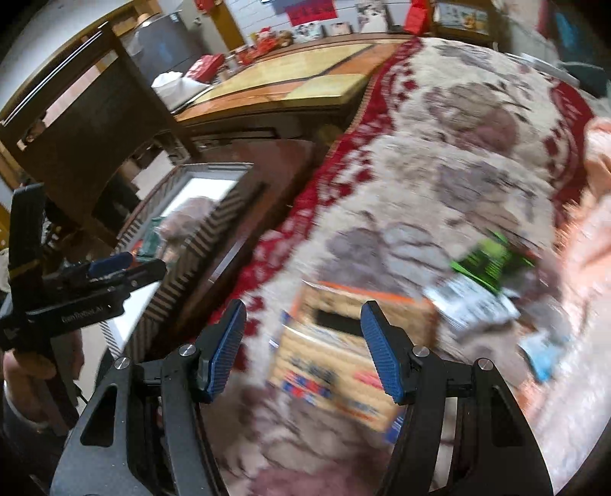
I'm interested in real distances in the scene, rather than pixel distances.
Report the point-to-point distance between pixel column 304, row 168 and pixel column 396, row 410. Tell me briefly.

Roughly 31.6 centimeters in a straight line.

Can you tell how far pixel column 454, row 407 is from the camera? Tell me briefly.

About 12.9 centimeters.

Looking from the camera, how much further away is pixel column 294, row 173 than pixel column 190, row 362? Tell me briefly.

About 25.6 centimeters.

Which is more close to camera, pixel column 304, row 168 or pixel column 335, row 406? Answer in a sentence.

Pretty sure it's pixel column 335, row 406.

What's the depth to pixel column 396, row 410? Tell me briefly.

Depth: 12.5 centimeters.

